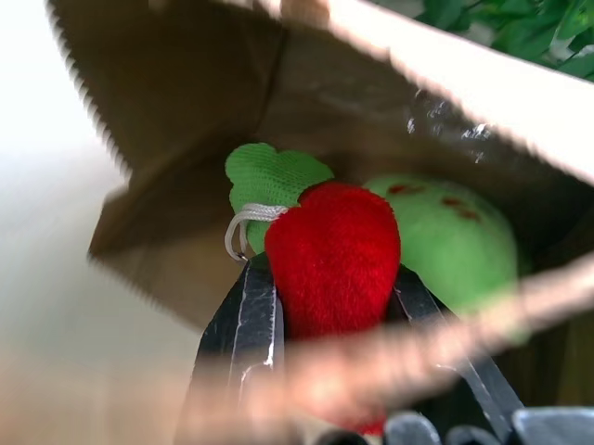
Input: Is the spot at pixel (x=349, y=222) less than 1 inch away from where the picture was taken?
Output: No.
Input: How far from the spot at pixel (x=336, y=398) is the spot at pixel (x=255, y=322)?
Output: Approximately 0.8 inches.
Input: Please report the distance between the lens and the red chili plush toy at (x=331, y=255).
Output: Approximately 2.6 inches.
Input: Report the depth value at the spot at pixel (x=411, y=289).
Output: Approximately 2.8 inches.
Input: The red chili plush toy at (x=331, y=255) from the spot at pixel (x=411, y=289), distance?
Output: Approximately 0.7 inches.
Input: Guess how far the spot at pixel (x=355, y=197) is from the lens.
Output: Approximately 3.0 inches.
